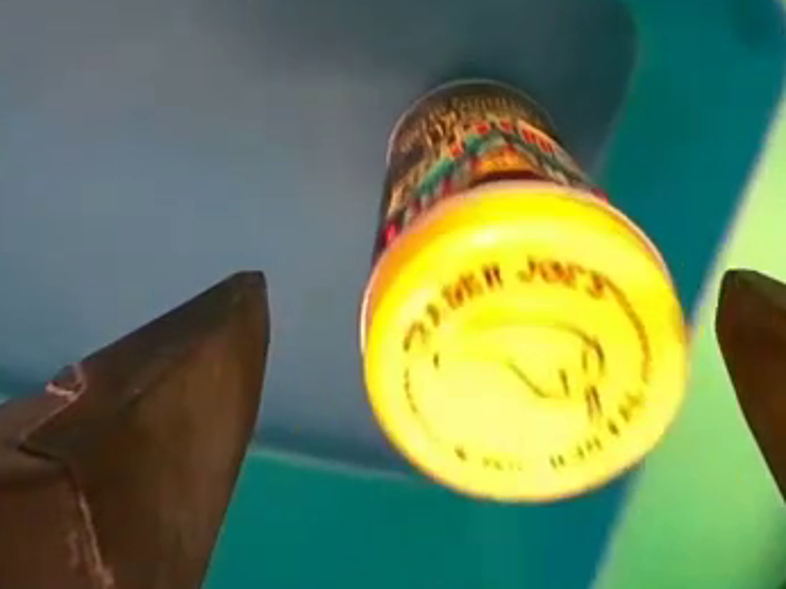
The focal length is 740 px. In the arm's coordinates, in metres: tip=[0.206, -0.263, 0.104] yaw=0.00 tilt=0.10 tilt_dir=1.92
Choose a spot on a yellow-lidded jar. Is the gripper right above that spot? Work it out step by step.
Yellow-lidded jar: pixel (523, 326)
Spot straight below the gripper: (512, 310)
Error right in the picture ~ 0.002 m
Error up in the picture ~ -0.002 m
Picture right, in the arm's axes = (cos(yaw), sin(yaw)) = (cos(0.00), sin(0.00)) = (1.000, 0.000)
Picture up, in the arm's axes = (-sin(yaw), cos(yaw)) = (0.000, 1.000)
Move = error right * picture right + error up * picture up = 0.002 * (1.000, 0.000) + (-0.002) * (0.000, 1.000) = (0.002, -0.002) m
Goal = tip + move = (0.206, -0.263) + (0.002, -0.002) = (0.208, -0.265) m
Distance to move = sqrt(0.002**2 + (-0.002)**2) = 0.003 m
Lined up (within 0.02 m)? 0.003 < 0.02, so yes
